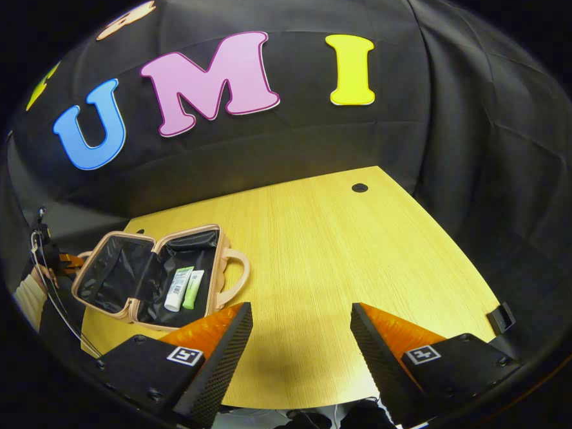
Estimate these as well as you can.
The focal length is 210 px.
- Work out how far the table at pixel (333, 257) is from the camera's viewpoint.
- 0.46 metres
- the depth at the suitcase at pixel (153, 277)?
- 0.44 metres
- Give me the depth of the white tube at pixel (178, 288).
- 0.41 metres
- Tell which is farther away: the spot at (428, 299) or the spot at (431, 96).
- the spot at (431, 96)
